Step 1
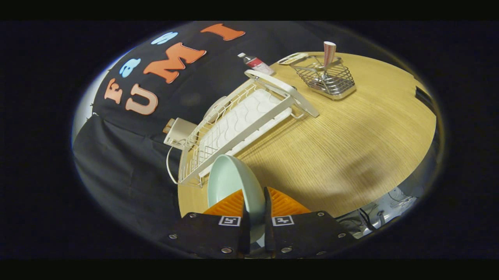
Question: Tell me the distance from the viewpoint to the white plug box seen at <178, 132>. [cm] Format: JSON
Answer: {"result_cm": 56.6}

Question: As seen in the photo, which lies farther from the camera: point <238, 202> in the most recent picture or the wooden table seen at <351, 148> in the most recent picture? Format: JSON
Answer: {"result": "wooden table seen at <351, 148> in the most recent picture"}

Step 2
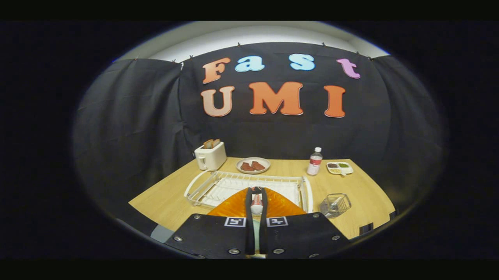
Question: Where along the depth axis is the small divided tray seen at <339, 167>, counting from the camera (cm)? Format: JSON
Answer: {"result_cm": 62.9}

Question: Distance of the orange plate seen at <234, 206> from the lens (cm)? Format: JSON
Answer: {"result_cm": 9.6}

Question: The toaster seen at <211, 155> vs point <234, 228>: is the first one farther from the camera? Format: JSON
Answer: {"result": true}

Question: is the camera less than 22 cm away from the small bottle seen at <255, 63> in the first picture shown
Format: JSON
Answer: {"result": false}

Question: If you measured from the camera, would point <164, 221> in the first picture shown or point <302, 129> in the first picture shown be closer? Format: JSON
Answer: {"result": "point <302, 129> in the first picture shown"}

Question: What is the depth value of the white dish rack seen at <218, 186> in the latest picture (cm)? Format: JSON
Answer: {"result_cm": 55.0}

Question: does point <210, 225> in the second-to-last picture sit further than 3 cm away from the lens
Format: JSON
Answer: {"result": true}

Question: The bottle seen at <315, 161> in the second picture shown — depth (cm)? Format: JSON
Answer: {"result_cm": 56.5}

